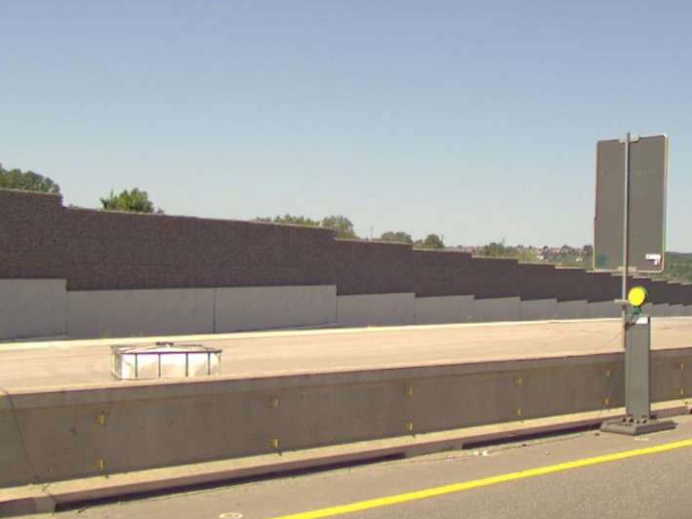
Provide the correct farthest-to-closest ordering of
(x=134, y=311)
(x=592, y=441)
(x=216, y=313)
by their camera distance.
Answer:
1. (x=216, y=313)
2. (x=134, y=311)
3. (x=592, y=441)

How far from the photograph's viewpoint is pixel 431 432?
873 cm

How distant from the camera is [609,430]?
10.0m

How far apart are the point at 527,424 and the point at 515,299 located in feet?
227

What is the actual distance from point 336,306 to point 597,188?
124 ft

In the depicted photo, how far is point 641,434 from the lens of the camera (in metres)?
9.74

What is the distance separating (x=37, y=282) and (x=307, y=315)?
18.4m

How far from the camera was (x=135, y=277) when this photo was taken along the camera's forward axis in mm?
39139

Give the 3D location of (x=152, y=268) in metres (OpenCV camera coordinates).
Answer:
(-8.04, 0.39, 40.09)

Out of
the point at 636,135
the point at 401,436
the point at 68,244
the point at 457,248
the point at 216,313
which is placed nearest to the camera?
the point at 401,436

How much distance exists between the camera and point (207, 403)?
23.8 ft

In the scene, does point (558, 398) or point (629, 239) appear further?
point (629, 239)

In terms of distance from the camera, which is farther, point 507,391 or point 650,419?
point 650,419

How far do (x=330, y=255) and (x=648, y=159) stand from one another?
38.2 meters

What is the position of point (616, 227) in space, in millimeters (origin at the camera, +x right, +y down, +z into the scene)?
(4264, -477, 15411)

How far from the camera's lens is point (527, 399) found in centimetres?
968

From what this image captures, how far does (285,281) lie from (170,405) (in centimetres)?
4189

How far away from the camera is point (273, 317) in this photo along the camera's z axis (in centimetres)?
4748

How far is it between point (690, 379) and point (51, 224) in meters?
28.0

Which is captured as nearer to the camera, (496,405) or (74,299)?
(496,405)

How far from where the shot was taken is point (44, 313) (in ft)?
114

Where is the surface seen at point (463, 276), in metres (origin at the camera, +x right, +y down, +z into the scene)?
(8.26, 1.17, 68.93)

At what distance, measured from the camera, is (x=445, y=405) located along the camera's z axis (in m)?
8.92
